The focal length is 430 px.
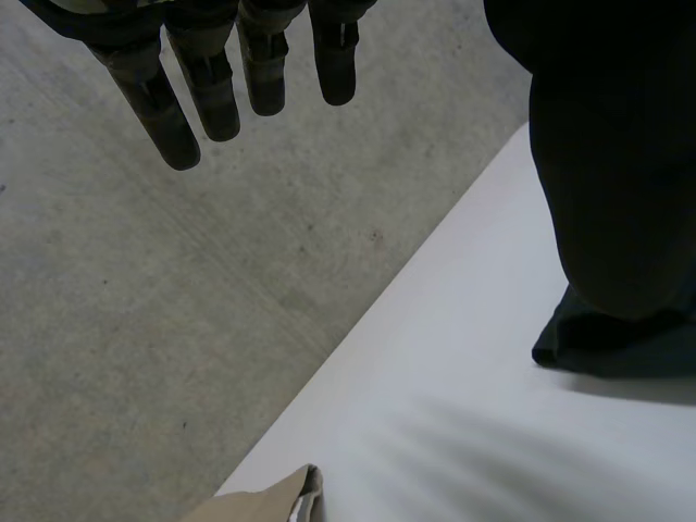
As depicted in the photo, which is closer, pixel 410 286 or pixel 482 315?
pixel 482 315

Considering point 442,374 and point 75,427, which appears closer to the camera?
point 442,374

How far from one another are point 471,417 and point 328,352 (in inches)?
15.28

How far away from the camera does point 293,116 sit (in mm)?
716

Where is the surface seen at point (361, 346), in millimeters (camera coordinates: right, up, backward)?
(18, -119, -624)

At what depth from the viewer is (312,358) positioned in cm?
68.6

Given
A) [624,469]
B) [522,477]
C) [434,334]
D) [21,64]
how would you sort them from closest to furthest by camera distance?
[624,469], [522,477], [434,334], [21,64]

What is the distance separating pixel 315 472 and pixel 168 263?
36.6cm

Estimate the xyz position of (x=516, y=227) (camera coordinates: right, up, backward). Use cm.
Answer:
(20.8, 4.6, -53.2)

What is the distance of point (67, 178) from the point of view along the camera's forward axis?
580 millimetres

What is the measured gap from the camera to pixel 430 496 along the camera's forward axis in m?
0.301

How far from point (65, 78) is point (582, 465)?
737 millimetres

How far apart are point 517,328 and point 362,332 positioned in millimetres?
323

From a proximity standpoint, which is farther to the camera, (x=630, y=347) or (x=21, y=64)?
(x=21, y=64)

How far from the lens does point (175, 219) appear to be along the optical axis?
24.74 inches

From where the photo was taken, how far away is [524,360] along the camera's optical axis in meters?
0.336

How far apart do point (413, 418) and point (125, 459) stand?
425mm

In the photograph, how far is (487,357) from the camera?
0.374 meters

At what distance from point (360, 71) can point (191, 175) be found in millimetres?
363

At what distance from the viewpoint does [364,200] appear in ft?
2.466

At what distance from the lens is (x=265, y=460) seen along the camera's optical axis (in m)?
0.564

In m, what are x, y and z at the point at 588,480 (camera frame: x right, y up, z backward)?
(0.130, -0.117, -0.229)

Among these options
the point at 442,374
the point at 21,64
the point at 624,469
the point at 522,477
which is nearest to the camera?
the point at 624,469
